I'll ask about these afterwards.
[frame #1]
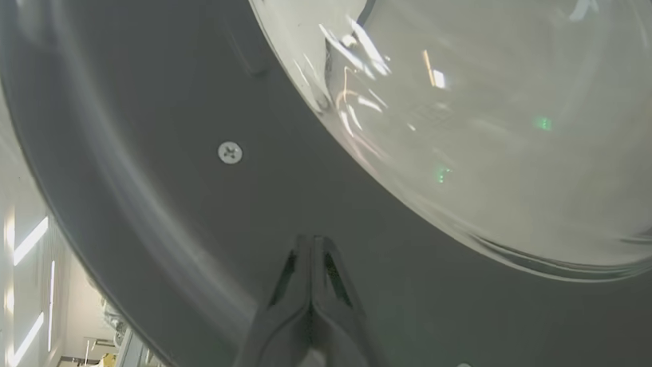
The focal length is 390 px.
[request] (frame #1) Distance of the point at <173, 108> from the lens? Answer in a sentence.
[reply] The z-distance from the camera to the point at <173, 108> is 11.5 cm.
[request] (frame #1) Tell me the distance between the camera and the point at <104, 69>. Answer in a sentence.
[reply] In camera coordinates, the point at <104, 69> has a depth of 11.3 cm.
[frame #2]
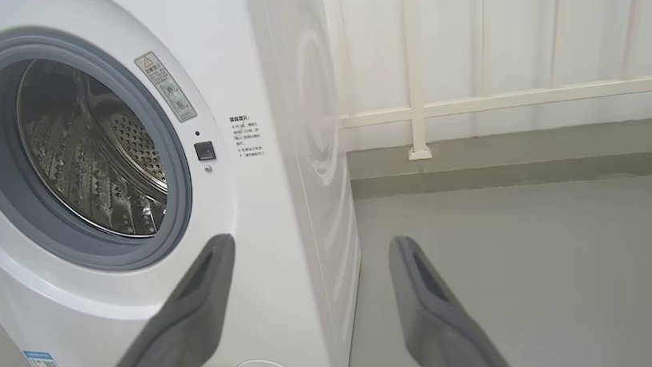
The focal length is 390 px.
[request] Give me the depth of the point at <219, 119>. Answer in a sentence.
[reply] From the look of it, the point at <219, 119> is 41.8 cm from the camera.
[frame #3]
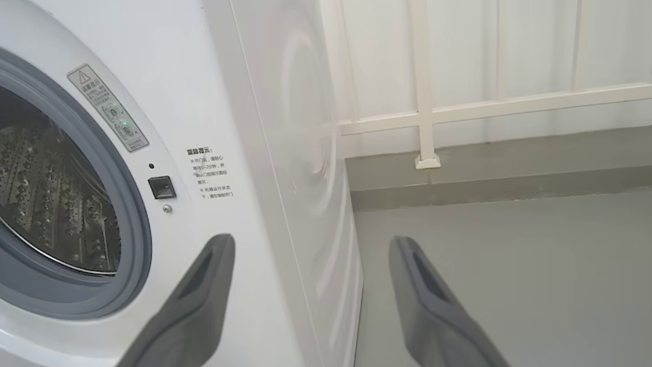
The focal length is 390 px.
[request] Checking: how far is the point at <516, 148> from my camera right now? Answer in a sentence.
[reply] The point at <516, 148> appears at a camera distance of 126.0 cm.
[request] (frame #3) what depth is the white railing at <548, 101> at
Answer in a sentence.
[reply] The white railing at <548, 101> sits 113.5 cm from the camera.
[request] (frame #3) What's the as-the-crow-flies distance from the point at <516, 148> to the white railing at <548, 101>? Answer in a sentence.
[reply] Taking depth into account, the point at <516, 148> and the white railing at <548, 101> are 17.2 cm apart.
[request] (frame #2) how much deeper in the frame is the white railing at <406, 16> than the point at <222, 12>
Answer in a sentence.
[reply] Taking the point at <222, 12> as the reference, the white railing at <406, 16> is farther away by 78.0 cm.
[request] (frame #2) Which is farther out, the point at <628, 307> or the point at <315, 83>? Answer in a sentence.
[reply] Depth comparison of the point at <628, 307> and the point at <315, 83>: the farther is the point at <628, 307>.
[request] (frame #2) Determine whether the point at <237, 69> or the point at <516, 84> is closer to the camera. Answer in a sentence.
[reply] Of the two, the point at <237, 69> and the point at <516, 84>, the one nearest the camera is the point at <237, 69>.
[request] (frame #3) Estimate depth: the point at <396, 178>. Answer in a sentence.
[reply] From the lens, the point at <396, 178> is about 120.1 cm away.
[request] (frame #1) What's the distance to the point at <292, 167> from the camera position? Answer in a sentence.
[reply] From the lens, the point at <292, 167> is about 12.5 cm away.
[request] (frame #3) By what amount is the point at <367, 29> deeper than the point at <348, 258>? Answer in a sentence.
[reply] From the camera, the point at <367, 29> is more distant than the point at <348, 258> by 41.0 cm.
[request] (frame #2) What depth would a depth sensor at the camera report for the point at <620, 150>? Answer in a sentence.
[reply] From the look of it, the point at <620, 150> is 115.2 cm from the camera.
